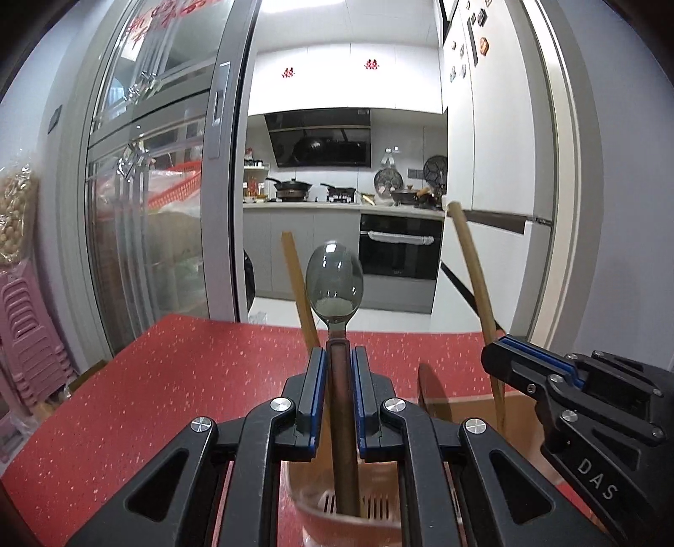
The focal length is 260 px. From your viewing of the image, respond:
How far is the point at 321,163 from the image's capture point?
2.199m

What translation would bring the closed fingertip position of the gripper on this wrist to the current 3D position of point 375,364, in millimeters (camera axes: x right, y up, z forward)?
(55, -86, 264)

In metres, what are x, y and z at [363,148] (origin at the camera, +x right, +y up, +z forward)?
(0.212, 1.250, 2.089)

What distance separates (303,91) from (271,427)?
229.8cm

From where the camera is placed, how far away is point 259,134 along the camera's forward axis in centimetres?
215.8

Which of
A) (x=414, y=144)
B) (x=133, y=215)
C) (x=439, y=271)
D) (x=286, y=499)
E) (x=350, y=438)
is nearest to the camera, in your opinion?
(x=350, y=438)

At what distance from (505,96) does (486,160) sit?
0.790 ft

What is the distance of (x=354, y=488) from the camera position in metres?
0.077

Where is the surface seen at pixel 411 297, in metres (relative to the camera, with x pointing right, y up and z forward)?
(0.545, -0.076, 1.927)

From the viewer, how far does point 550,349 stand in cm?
35.6

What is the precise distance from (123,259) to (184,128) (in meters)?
0.411

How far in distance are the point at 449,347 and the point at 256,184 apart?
2366 millimetres

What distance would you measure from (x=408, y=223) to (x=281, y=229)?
0.951 m

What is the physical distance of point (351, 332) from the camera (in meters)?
0.498

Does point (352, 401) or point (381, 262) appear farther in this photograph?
point (381, 262)

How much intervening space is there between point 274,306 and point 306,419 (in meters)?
1.985

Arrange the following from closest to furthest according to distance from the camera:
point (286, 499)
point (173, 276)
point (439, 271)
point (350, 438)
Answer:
point (350, 438) → point (286, 499) → point (173, 276) → point (439, 271)

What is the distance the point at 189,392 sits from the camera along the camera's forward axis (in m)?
0.293

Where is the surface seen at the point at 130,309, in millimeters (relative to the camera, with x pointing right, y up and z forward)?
(-634, -65, 598)

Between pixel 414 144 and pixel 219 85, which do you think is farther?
pixel 414 144

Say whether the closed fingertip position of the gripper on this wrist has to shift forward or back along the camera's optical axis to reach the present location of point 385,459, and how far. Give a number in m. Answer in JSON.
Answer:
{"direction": "back", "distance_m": 0.064}

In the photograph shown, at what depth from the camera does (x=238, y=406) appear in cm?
28.5

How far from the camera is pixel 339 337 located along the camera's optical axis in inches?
5.09

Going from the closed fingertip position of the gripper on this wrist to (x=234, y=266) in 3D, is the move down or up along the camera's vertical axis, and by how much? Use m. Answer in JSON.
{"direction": "up", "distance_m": 0.079}

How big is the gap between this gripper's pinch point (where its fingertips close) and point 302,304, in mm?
35

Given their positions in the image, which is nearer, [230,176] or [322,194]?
[230,176]

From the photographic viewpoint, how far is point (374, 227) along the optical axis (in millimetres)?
1811
